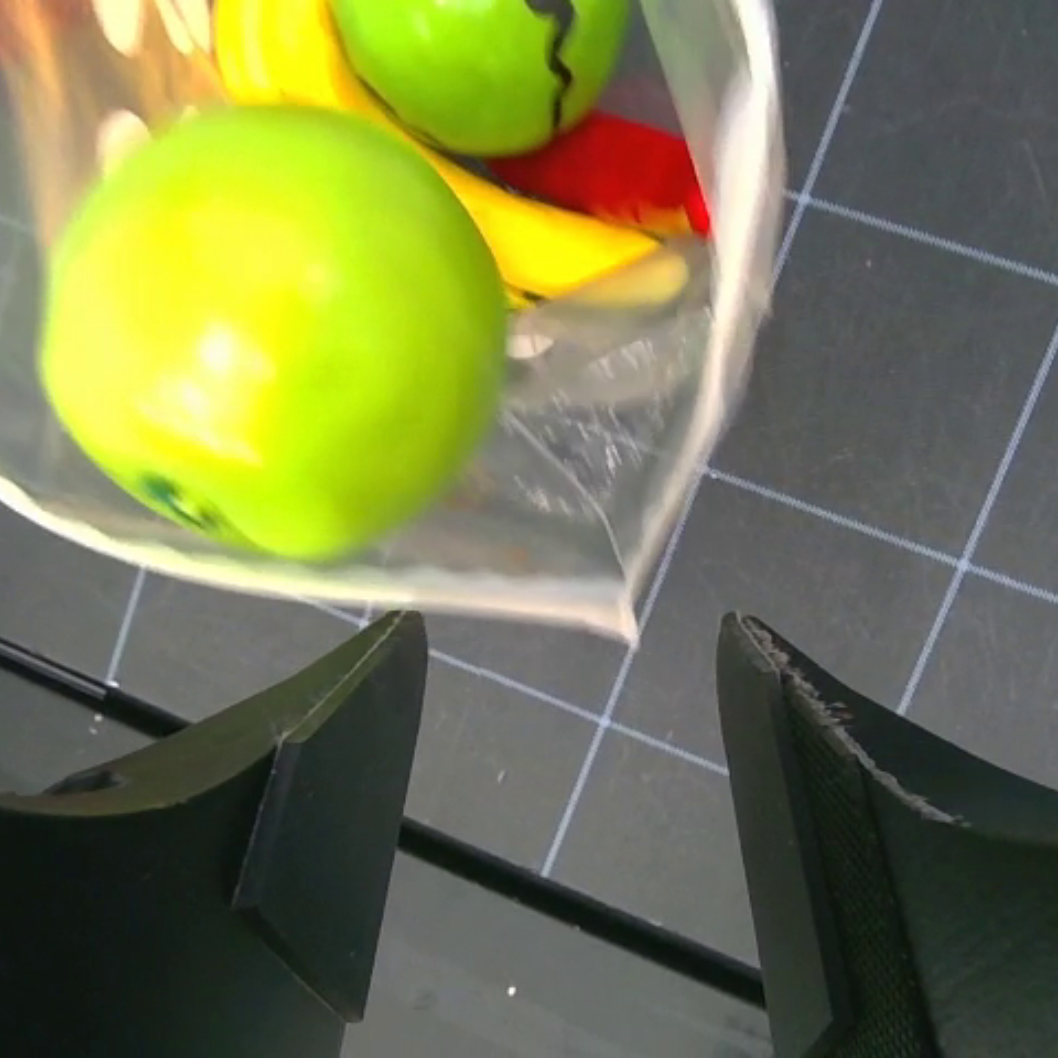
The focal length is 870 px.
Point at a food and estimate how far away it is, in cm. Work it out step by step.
Position in the image: (274, 336)
Edge pixels: (86, 198), (469, 453)
Apparent size = sqrt((469 - 86)^2 + (453 - 198)^2) = 460 px
True size ≈ 7.3 cm
Depth = focal length * true size / apparent size = 870 * 7.3 / 460 = 13.8 cm
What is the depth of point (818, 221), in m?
0.324
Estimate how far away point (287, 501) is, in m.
0.138
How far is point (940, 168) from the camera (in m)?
0.316
